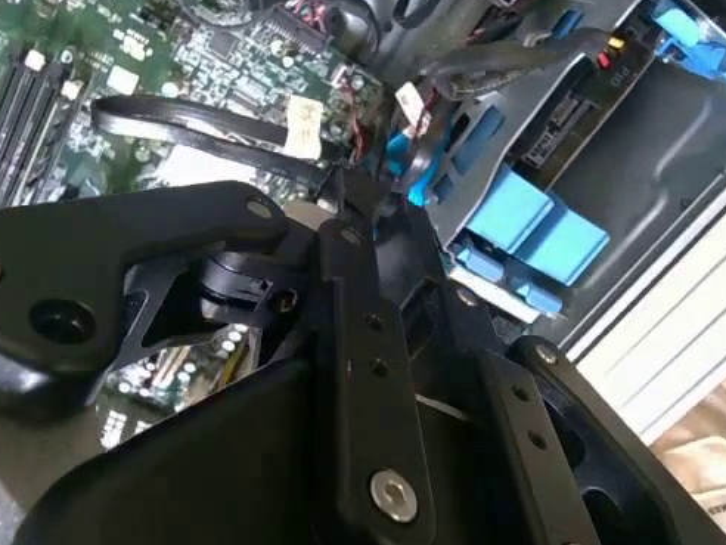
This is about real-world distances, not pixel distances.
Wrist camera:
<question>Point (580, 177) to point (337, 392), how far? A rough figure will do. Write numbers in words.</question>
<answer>twenty-four centimetres</answer>
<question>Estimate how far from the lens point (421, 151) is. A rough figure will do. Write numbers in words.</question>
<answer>twenty-three centimetres</answer>
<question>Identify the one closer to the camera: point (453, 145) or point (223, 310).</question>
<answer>point (223, 310)</answer>
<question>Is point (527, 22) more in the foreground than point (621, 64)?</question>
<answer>no</answer>
